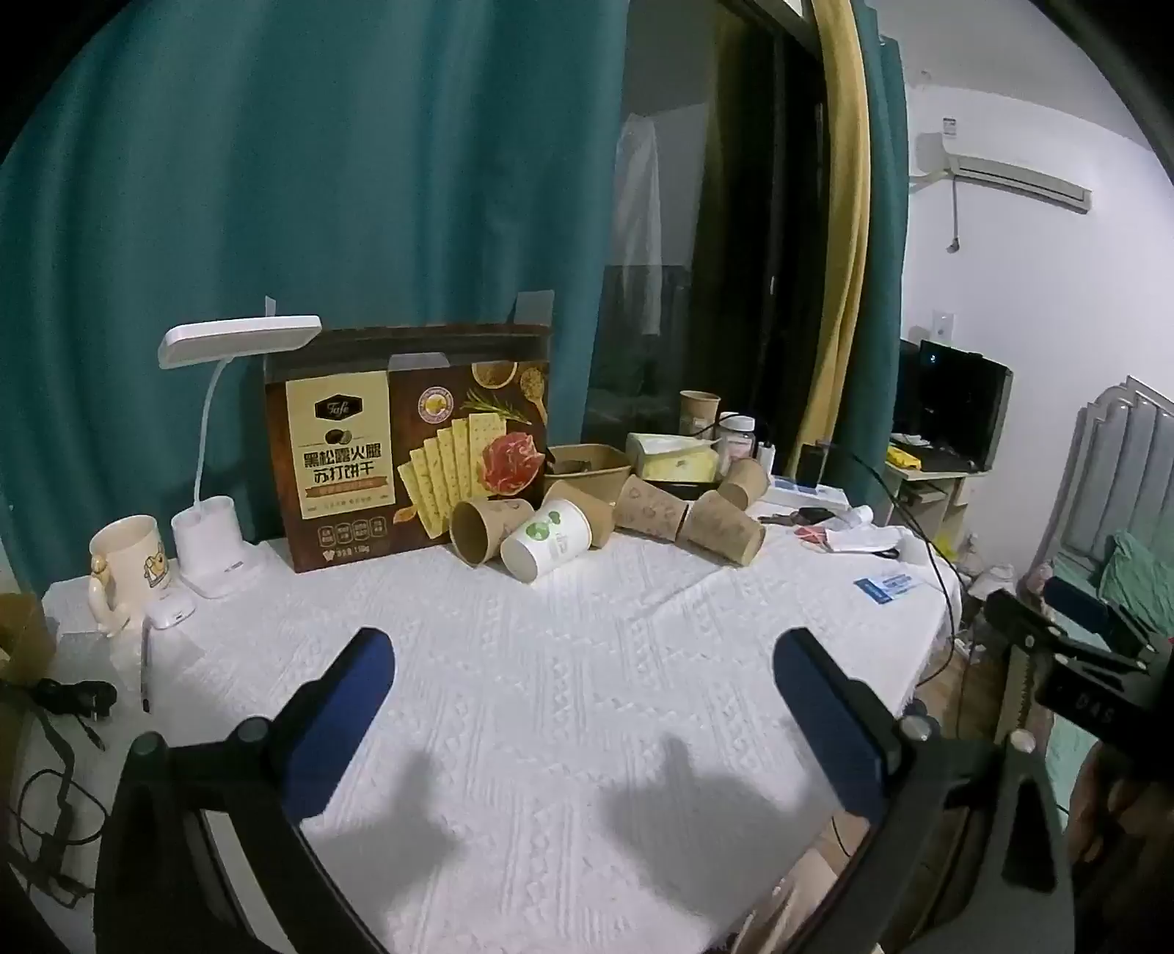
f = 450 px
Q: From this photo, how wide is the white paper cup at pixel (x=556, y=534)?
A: About 6 centimetres.
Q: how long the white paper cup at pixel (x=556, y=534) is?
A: About 10 centimetres.
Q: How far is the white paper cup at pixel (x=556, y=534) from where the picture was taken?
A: That's 48 centimetres.
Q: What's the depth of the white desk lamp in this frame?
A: Maybe 39 centimetres.
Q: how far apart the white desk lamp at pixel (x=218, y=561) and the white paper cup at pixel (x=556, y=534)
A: Straight line: 40 centimetres.
